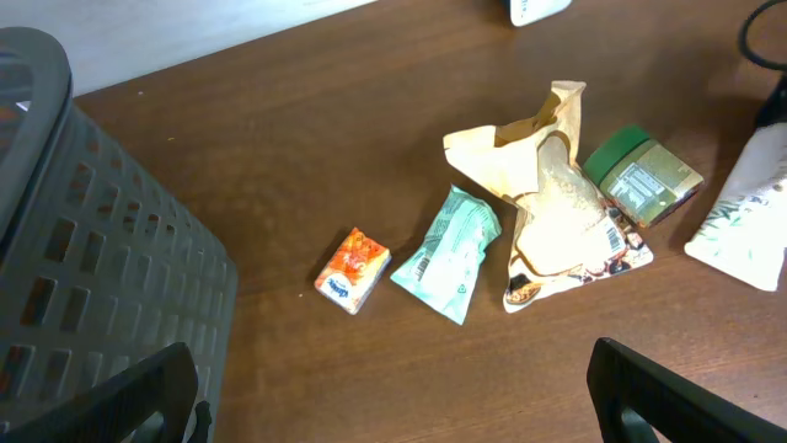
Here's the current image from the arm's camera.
If this picture were projected onto a screen, which side would the green lid @ x=630, y=137 be on for the audience in front: left or right?
right

To blur out the green lid @ x=630, y=137 for privacy, which half of the image can stay sharp, right or left?
left

